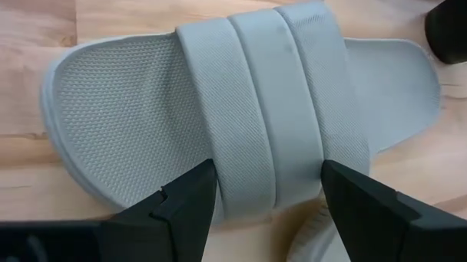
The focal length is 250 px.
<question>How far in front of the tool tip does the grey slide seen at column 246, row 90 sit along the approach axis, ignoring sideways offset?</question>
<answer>0.4 in</answer>
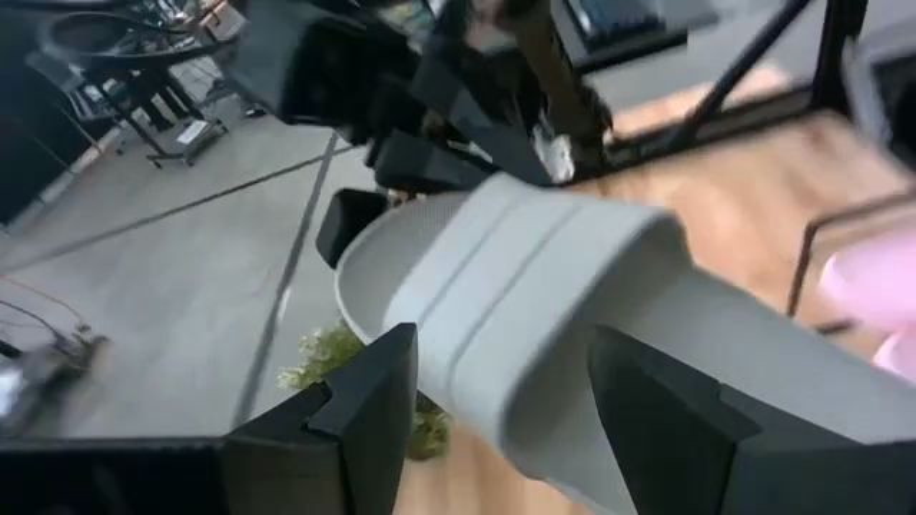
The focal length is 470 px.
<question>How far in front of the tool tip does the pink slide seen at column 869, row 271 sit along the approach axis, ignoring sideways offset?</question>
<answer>10.5 in</answer>
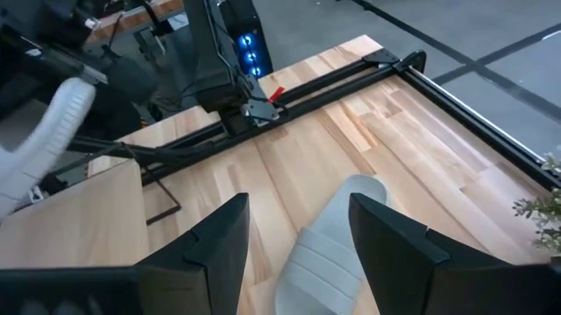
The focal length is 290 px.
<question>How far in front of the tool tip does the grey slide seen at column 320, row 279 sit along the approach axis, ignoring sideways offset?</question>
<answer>6.9 in</answer>
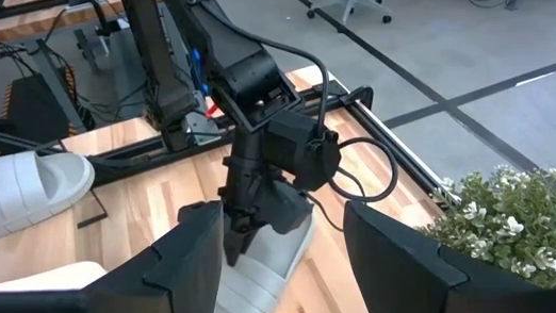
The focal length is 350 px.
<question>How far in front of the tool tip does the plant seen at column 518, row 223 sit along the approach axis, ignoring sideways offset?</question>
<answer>7.6 in</answer>
